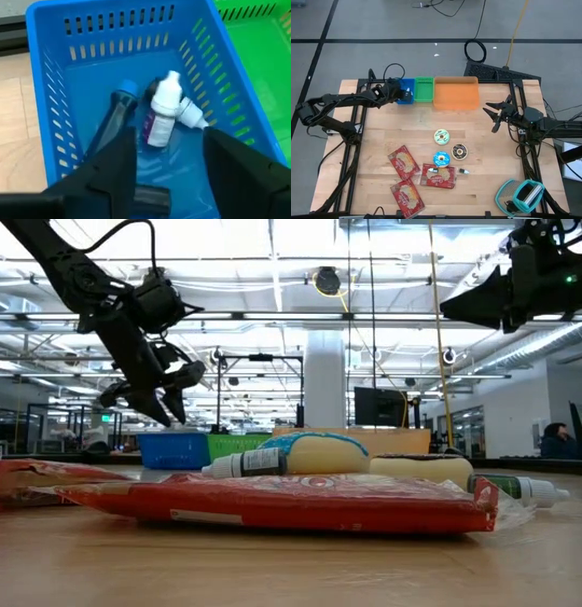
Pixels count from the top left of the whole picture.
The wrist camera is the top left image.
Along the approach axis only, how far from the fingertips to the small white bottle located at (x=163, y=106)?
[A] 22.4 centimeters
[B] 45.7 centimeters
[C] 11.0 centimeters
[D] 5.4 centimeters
D
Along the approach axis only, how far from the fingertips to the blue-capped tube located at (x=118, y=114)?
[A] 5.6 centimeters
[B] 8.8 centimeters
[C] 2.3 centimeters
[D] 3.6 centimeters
A
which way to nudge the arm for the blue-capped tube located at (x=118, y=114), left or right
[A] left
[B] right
A
